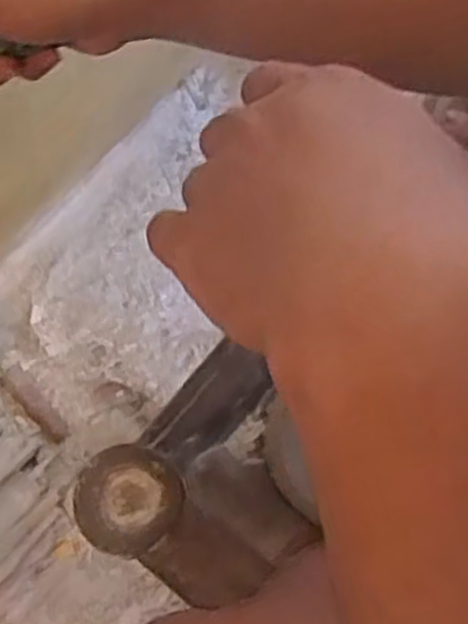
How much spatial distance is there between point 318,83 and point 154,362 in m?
0.739

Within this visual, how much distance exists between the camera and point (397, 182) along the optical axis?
187 millimetres

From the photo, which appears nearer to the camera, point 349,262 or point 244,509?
point 349,262

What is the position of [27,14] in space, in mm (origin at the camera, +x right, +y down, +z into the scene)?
(-93, -133, 360)

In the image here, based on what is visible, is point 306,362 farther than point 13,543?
No

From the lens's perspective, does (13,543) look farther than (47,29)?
Yes

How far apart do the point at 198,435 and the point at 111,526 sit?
15.2 cm

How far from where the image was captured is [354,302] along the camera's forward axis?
0.173 meters

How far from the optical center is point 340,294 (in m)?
0.173

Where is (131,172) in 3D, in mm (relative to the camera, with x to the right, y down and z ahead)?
(-125, -168, 984)

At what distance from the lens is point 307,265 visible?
0.580 feet

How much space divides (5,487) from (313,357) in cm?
70.7

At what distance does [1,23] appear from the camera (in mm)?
359

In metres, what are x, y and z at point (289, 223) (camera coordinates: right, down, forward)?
(0.012, -0.020, 0.185)

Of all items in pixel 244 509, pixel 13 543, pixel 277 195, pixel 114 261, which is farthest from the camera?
pixel 114 261

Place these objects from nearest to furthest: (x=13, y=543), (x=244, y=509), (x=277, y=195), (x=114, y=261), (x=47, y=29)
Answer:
(x=277, y=195), (x=47, y=29), (x=244, y=509), (x=13, y=543), (x=114, y=261)

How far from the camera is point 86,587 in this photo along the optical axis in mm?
892

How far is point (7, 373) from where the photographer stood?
3.033ft

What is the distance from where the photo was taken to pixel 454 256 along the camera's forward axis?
0.578 ft

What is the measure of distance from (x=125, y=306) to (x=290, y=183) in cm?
77.4

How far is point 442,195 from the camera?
18.5 cm

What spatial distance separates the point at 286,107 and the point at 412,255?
0.066 meters

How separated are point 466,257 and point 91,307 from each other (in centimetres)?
80.2
